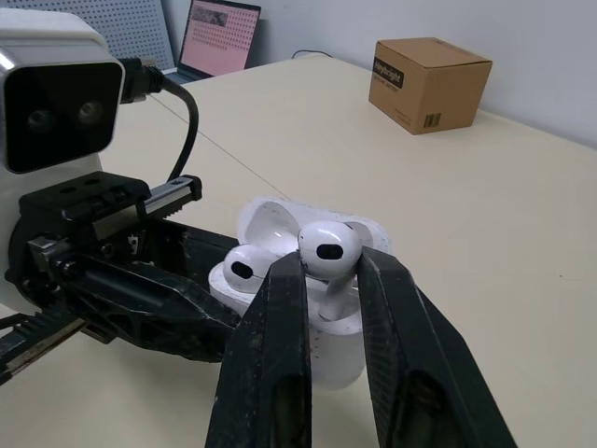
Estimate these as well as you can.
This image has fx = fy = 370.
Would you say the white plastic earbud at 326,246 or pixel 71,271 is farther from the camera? Pixel 71,271.
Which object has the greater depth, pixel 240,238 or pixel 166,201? Pixel 166,201.
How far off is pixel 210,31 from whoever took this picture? About 40in.
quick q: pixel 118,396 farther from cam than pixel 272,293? Yes.
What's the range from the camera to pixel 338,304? About 4in.
